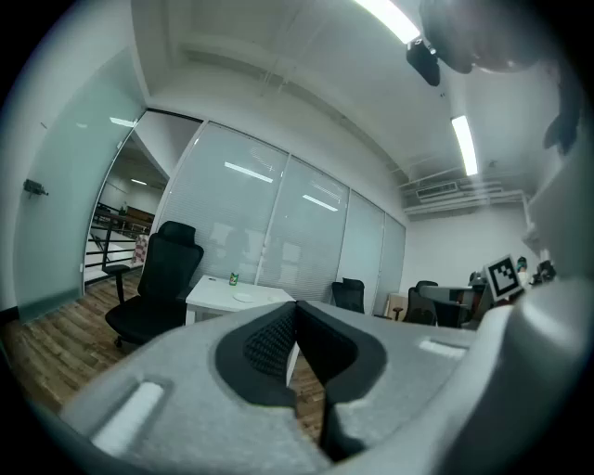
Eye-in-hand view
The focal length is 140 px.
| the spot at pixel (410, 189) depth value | 2.93 m. |
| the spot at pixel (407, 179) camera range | 2.90 m. |
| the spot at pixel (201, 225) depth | 1.20 m. |
